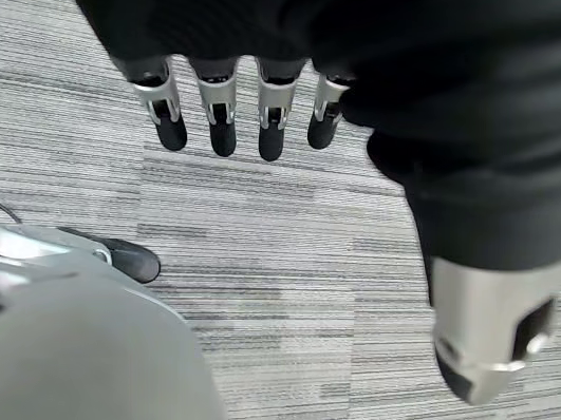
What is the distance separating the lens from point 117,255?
0.518 meters

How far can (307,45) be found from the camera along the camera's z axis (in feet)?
0.223

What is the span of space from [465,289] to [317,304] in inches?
23.56

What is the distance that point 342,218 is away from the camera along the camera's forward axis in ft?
2.187

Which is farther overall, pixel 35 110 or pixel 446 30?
pixel 35 110

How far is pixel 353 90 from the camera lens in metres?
0.067

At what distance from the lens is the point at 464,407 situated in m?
0.749

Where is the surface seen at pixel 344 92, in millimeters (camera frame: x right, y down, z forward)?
(13, -24, 69)

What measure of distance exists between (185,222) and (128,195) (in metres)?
0.103

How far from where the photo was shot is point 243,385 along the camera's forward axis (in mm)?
597

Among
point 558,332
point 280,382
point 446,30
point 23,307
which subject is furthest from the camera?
point 558,332

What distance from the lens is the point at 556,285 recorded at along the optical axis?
0.239 feet

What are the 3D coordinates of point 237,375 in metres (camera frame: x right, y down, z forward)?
(-0.080, 0.305, 0.595)

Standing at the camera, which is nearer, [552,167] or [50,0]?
[552,167]

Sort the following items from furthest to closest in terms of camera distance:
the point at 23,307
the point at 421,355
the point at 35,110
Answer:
the point at 421,355 > the point at 35,110 > the point at 23,307

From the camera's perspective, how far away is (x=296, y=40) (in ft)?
0.225

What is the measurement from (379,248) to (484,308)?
0.641 m

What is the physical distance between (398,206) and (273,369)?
1.374 feet

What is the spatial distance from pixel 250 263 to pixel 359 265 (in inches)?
8.95

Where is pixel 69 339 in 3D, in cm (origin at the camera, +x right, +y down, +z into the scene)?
(-8.1, 5.0, 12.3)

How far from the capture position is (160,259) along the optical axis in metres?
0.565

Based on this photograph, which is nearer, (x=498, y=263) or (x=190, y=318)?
(x=498, y=263)

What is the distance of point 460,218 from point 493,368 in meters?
0.049
